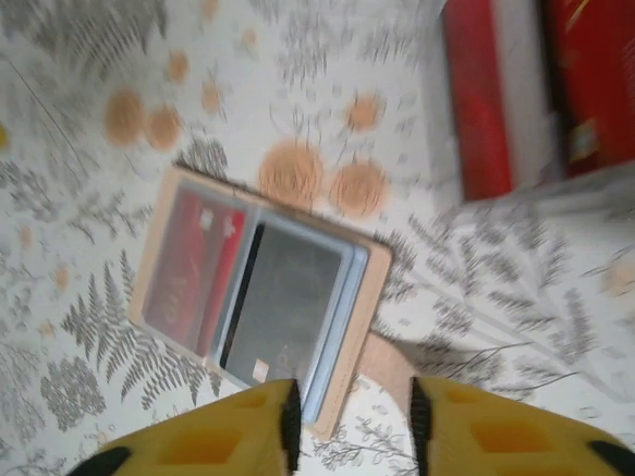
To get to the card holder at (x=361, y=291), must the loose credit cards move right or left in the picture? left
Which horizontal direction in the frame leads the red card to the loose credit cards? right
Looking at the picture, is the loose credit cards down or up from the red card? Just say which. up
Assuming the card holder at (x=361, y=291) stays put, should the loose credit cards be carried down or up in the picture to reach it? down
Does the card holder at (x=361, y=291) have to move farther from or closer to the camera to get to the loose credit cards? closer
